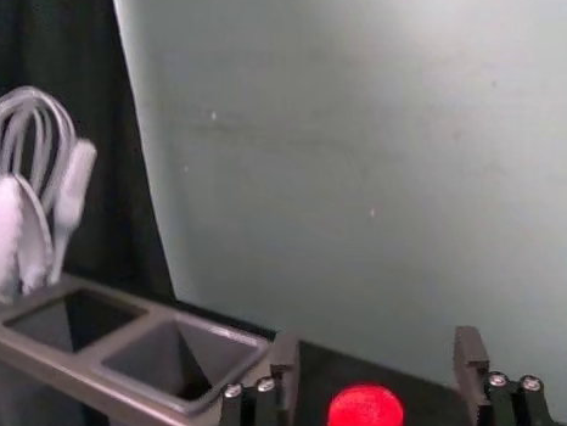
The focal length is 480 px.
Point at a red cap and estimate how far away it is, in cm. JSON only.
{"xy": [364, 413], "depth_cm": 18.4}
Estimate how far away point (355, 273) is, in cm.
81.2
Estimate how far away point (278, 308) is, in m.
0.918
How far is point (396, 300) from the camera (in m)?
0.787
